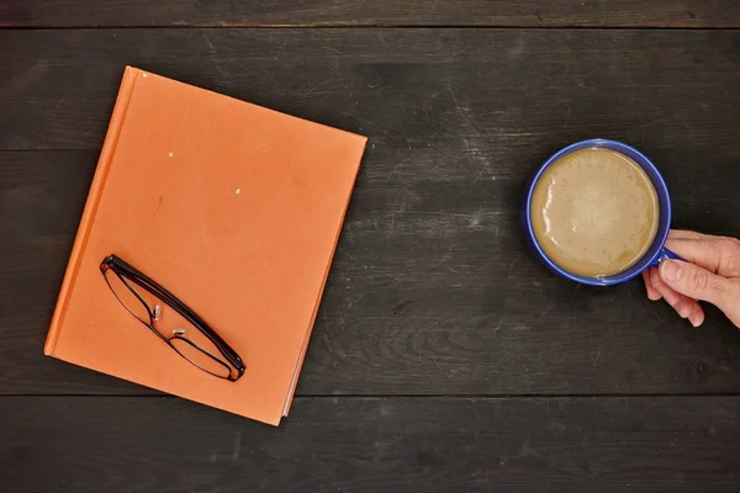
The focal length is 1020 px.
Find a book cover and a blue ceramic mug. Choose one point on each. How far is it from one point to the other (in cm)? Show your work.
Book cover: at (207, 239), depth ≈ 77.3 cm
Blue ceramic mug: at (662, 224), depth ≈ 73.7 cm
Gap across the image ≈ 33.6 cm
Depth gap = 77.3 - 73.7 = 3.6 cm
Distance = √(gap across the image² + depth gap²) = √(33.6² + 3.6²) = 33.8 cm
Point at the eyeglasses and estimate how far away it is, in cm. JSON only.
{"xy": [172, 321], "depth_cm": 77.7}
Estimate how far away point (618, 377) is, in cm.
79.8
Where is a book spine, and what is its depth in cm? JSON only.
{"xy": [93, 205], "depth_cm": 77.4}
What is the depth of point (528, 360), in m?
0.796
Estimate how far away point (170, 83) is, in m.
0.774
